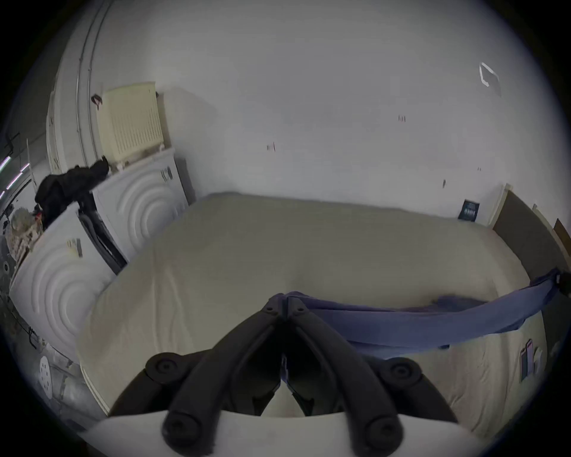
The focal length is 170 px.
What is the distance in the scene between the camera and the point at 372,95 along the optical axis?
526mm

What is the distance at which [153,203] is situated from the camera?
0.726 meters

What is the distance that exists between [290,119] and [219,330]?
0.859m

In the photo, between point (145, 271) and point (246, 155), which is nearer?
point (145, 271)

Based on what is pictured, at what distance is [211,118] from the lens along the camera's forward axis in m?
0.759

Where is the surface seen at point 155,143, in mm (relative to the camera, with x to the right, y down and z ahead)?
(-805, -527, 747)

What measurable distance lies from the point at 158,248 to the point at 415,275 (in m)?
0.943

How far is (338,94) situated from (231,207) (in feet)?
2.441

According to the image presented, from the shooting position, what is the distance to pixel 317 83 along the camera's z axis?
0.558m

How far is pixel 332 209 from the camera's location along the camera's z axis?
75.9 cm

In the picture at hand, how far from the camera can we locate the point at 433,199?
70.4 centimetres

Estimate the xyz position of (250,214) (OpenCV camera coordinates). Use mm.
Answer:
(-159, -64, 746)

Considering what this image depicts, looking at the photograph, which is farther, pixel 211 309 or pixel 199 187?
pixel 199 187

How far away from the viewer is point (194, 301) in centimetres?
39.0

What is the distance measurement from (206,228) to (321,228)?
477mm

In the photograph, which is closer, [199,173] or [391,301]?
[391,301]

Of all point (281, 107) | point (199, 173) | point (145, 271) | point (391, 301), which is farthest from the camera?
point (199, 173)

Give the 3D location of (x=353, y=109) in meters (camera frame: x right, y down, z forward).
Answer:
(0.304, -0.537, 0.594)

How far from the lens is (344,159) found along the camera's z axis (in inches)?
29.31

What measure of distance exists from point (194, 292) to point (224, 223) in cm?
34.2

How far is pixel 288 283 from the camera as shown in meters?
0.439

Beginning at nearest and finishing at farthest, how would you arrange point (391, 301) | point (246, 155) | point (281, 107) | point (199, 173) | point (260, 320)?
1. point (260, 320)
2. point (391, 301)
3. point (281, 107)
4. point (246, 155)
5. point (199, 173)

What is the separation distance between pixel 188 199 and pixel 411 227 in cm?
144.0
